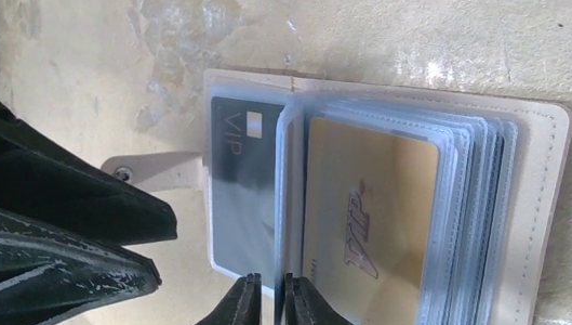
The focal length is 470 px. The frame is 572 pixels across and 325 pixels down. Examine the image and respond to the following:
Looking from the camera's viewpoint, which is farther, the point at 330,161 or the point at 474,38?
the point at 330,161

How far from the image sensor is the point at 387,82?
0.546 feet

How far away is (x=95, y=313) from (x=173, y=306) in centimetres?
13.7

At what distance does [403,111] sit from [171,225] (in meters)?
0.110

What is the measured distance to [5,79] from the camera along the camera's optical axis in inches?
17.50

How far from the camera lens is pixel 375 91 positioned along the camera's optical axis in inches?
6.68

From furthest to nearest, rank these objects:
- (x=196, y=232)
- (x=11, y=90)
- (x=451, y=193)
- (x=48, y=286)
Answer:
(x=11, y=90) → (x=196, y=232) → (x=48, y=286) → (x=451, y=193)

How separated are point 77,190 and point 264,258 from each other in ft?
0.282

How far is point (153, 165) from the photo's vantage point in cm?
23.4

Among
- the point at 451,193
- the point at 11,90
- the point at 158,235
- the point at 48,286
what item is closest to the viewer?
the point at 451,193

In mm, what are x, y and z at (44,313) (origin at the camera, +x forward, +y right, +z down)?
(173, -91, 57)

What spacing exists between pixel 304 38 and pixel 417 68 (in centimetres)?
5.1

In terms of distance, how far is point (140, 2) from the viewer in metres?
0.264

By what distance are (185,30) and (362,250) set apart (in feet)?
0.476

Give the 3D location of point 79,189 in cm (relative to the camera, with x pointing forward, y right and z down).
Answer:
(19.2, -8.6, 1.1)

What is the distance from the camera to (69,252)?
159 mm

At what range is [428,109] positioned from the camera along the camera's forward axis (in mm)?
150

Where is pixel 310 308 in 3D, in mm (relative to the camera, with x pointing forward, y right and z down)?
(107, 6, 34)

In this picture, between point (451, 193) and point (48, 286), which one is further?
point (48, 286)

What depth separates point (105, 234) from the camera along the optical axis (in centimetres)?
20.3

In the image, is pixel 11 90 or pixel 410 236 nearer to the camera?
pixel 410 236

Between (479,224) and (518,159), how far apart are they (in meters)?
0.022

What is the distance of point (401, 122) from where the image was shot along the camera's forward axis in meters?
0.151
